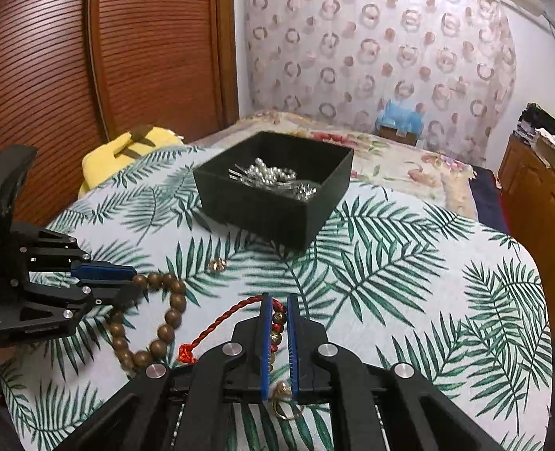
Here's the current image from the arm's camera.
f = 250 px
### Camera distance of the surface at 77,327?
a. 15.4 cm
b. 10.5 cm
a.

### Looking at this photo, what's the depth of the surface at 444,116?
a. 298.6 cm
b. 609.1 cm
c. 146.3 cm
c.

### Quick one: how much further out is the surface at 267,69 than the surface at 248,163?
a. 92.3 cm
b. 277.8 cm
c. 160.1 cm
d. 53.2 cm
c.

